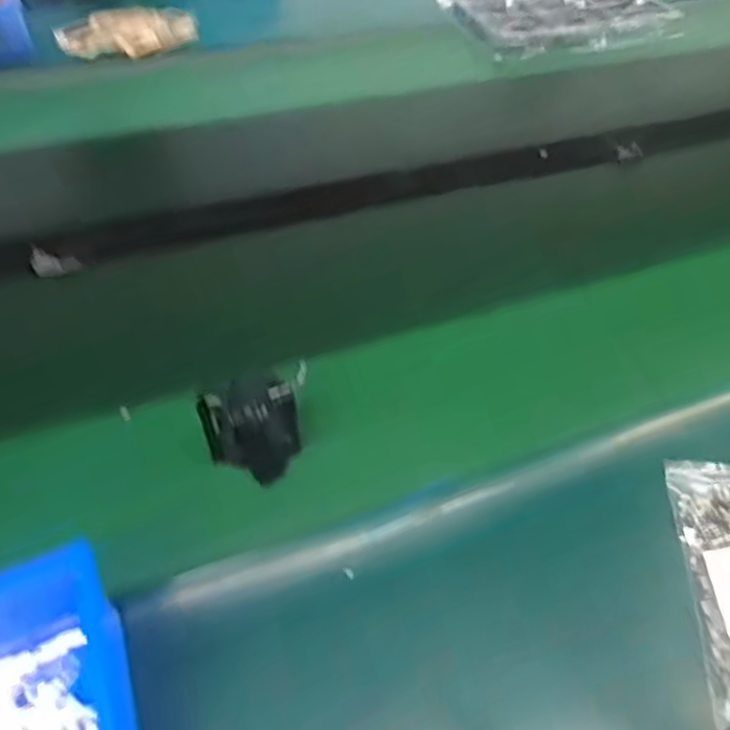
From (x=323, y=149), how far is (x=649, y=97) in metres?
0.55

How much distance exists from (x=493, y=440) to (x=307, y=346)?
0.18 m

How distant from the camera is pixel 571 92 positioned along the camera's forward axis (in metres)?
1.03

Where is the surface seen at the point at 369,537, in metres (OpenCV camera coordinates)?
(0.007, 0.100, 0.420)

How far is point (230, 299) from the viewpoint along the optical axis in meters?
0.69

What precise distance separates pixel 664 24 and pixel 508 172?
1.277 ft

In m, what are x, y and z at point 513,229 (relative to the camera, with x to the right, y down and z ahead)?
(0.135, -0.123, 0.569)

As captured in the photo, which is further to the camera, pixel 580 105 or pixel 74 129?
pixel 580 105

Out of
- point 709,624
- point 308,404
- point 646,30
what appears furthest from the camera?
point 646,30

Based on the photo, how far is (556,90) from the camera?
1040 millimetres

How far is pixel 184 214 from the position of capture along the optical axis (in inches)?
25.97

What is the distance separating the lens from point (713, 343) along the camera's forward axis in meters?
1.01

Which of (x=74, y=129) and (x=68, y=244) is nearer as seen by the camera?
(x=68, y=244)

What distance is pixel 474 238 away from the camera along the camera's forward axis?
57.1cm

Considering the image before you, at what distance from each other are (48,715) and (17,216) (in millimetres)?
654

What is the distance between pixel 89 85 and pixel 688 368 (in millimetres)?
946

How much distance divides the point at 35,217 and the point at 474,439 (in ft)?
2.05

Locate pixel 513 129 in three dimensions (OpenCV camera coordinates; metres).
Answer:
(0.263, -0.416, 1.093)

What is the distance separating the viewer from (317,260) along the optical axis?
55.4cm

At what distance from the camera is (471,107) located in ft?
3.56

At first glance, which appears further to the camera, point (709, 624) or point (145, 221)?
point (145, 221)

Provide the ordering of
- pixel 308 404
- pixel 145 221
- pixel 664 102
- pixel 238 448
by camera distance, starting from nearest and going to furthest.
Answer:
pixel 238 448
pixel 308 404
pixel 145 221
pixel 664 102

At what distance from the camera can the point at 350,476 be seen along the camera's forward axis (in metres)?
0.56
